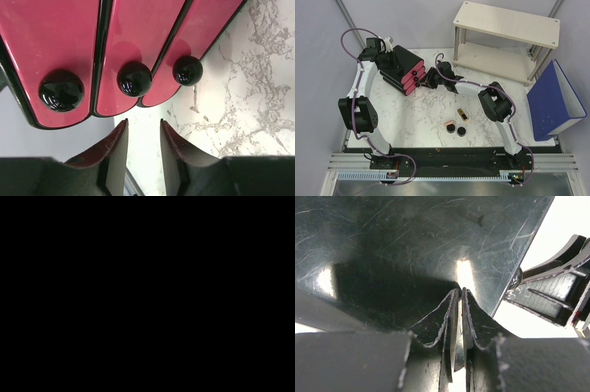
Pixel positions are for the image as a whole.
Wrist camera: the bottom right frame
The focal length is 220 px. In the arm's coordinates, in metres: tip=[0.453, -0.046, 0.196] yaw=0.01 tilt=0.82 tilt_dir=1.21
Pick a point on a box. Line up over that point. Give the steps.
Box: at (400, 202)
Spot straight below the gripper: (456, 291)
Gap right in the image ≈ -0.034 m
Gap up in the image ≈ 0.059 m
Image right, in the arm's axes = (cos(yaw), sin(yaw)) = (cos(0.01), sin(0.01)) = (1.000, 0.010)
Image up, in the arm's axes = (-sin(yaw), cos(yaw)) = (-0.010, 1.000)
Move = gap right * image right + gap up * image up = -0.034 * (1.000, 0.010) + 0.059 * (-0.010, 1.000) = (-0.035, 0.059) m
New position = tip + move = (0.453, -0.046) + (-0.035, 0.059) = (0.418, 0.013) m
Distance to move = sqrt((-0.035)^2 + 0.059^2) = 0.069 m
Already lined up (within 0.02 m)? 0.069 >= 0.02, so no
